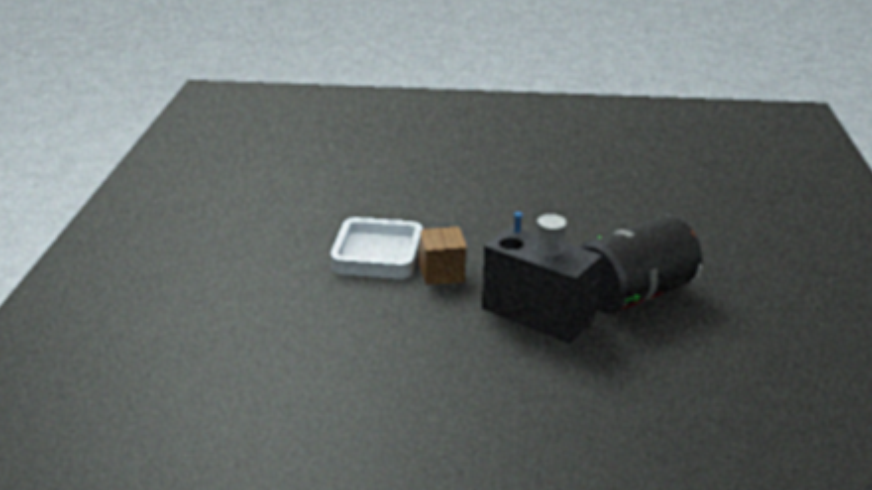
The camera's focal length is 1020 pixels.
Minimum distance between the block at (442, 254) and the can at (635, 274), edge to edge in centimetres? Approximately 11.0 cm
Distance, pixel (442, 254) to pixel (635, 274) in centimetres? Approximately 19.5 cm
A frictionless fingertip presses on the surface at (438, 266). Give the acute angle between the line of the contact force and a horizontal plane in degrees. Approximately 0 degrees
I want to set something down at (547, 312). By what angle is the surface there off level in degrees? Approximately 90 degrees
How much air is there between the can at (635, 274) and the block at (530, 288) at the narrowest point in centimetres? Approximately 0.9 cm
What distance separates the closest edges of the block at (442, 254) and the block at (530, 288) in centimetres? Approximately 4.1 cm
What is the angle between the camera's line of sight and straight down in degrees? Approximately 60 degrees
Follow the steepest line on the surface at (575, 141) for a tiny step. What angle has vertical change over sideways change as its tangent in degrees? Approximately 0 degrees
